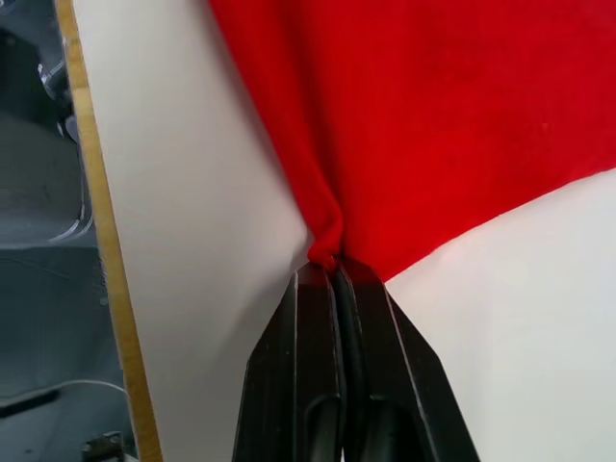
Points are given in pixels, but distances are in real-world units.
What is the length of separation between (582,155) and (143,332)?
136mm

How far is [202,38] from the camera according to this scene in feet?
0.327

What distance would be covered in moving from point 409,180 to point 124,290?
75 mm

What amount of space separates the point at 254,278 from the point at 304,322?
0.103 feet

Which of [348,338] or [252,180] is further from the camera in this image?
[252,180]

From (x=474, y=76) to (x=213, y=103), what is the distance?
7.6 centimetres

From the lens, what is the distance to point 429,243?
104 mm

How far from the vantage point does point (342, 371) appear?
6.0 cm

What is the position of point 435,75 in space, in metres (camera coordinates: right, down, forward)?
(0.036, -0.044, 0.107)

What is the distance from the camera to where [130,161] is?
9.0 centimetres

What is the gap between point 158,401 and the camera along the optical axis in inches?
3.33

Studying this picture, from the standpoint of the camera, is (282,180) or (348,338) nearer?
(348,338)

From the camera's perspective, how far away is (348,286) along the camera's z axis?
75 millimetres

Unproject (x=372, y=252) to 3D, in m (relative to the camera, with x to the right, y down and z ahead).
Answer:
(0.016, 0.006, 0.096)

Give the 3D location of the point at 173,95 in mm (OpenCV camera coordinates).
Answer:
(-35, -34, 96)

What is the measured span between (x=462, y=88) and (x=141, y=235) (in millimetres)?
96

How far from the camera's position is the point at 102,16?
0.096 m

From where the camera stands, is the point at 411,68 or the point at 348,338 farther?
the point at 411,68

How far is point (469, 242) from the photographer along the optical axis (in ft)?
0.361

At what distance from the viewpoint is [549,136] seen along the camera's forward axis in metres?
0.116

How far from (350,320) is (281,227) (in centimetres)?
3.6
